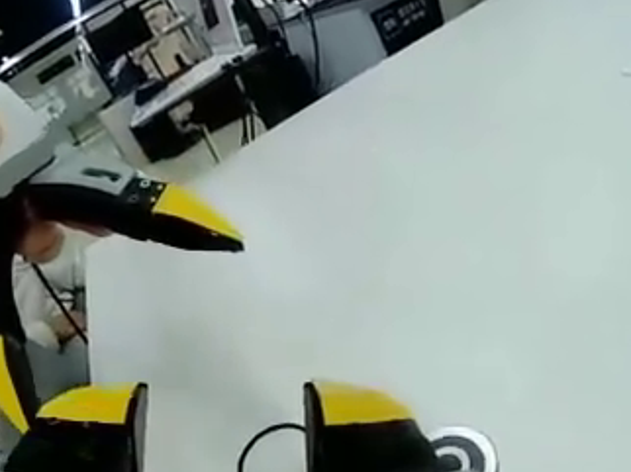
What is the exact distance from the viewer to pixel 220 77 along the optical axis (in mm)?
675

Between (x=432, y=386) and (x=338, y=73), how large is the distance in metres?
2.296

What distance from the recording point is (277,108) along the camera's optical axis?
2.416 meters

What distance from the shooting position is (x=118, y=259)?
0.468m

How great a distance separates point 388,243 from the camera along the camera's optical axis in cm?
30.8

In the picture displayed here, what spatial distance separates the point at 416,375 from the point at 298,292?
119 millimetres

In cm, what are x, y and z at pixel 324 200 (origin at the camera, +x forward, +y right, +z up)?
(39.9, 0.9, 3.4)

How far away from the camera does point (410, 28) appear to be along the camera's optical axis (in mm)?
1972

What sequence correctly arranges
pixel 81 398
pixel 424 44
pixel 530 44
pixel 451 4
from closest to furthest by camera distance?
1. pixel 81 398
2. pixel 530 44
3. pixel 424 44
4. pixel 451 4

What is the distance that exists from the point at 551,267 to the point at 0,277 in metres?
0.305

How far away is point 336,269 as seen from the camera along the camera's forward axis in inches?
12.14

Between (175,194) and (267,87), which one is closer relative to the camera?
(175,194)

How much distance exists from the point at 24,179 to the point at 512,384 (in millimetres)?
282

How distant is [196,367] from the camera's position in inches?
10.68

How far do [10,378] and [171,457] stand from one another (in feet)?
0.384

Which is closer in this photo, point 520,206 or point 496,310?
point 496,310

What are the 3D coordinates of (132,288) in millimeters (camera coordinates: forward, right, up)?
(398, -186, -58)

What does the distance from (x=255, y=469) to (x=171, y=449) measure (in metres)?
0.060

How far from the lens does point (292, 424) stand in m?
0.211

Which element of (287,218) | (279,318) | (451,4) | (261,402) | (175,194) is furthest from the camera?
(451,4)

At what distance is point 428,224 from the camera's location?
306 millimetres

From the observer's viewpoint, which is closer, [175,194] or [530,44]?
[175,194]

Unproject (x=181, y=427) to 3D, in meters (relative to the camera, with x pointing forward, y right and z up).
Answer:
(0.230, -0.076, -0.122)
